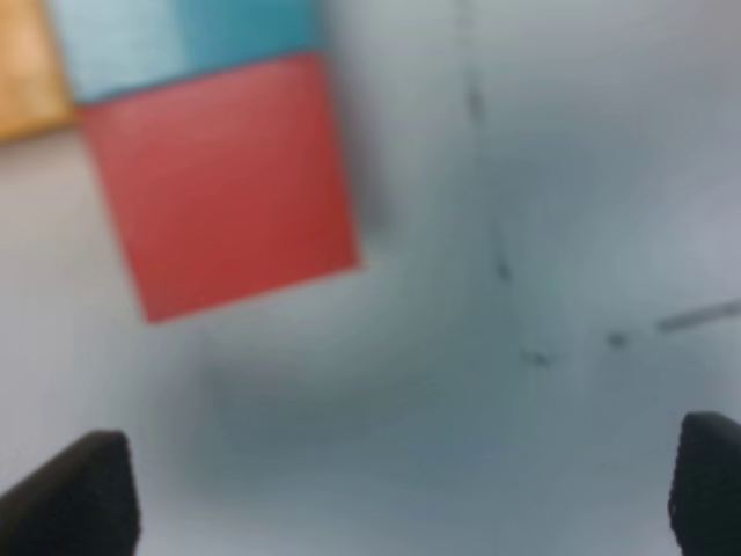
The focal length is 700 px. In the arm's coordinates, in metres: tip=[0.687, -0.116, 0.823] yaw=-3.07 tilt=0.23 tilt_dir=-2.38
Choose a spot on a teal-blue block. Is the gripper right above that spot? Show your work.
Teal-blue block: pixel (124, 46)
Going straight down, the gripper lands at: (344, 364)
Offset right in the picture ≈ -0.041 m
Offset up in the picture ≈ 0.066 m
Picture right, in the arm's axes = (cos(yaw), sin(yaw)) = (cos(-3.07), sin(-3.07)) = (-0.997, -0.072)
Picture up, in the arm's axes = (-sin(yaw), cos(yaw)) = (0.072, -0.997)
Move = offset right × picture right + offset up × picture up = -0.041 × (-0.997, -0.072) + 0.066 × (0.072, -0.997) = (0.046, -0.063) m
Target = tip + move = (0.687, -0.116) + (0.046, -0.063) = (0.733, -0.179) m
Distance to move = √(0.046² + (-0.063)²) = 0.078 m
Lined up (within 0.02 m)? 0.078 ≥ 0.02, so no
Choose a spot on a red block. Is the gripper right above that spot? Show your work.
Red block: pixel (220, 165)
Going straight down, the gripper lands at: (344, 364)
Offset right in the picture ≈ -0.026 m
Offset up in the picture ≈ 0.047 m
Picture right, in the arm's axes = (cos(yaw), sin(yaw)) = (cos(-3.07), sin(-3.07)) = (-0.997, -0.072)
Picture up, in the arm's axes = (-sin(yaw), cos(yaw)) = (0.072, -0.997)
Move = offset right × picture right + offset up × picture up = -0.026 × (-0.997, -0.072) + 0.047 × (0.072, -0.997) = (0.029, -0.045) m
Target = tip + move = (0.687, -0.116) + (0.029, -0.045) = (0.716, -0.161) m
Distance to move = √(0.029² + (-0.045)²) = 0.054 m
Lined up (within 0.02 m)? 0.054 ≥ 0.02, so no
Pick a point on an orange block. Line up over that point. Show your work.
Orange block: pixel (35, 99)
Going straight down, the gripper lands at: (344, 364)
Offset right in the picture ≈ -0.056 m
Offset up in the picture ≈ 0.057 m
Picture right, in the arm's axes = (cos(yaw), sin(yaw)) = (cos(-3.07), sin(-3.07)) = (-0.997, -0.072)
Picture up, in the arm's axes = (-sin(yaw), cos(yaw)) = (0.072, -0.997)
Move = offset right × picture right + offset up × picture up = -0.056 × (-0.997, -0.072) + 0.057 × (0.072, -0.997) = (0.060, -0.053) m
Target = tip + move = (0.687, -0.116) + (0.060, -0.053) = (0.747, -0.169) m
Distance to move = √(0.060² + (-0.053)²) = 0.080 m
Already lined up (within 0.02 m)? 0.080 ≥ 0.02, so no
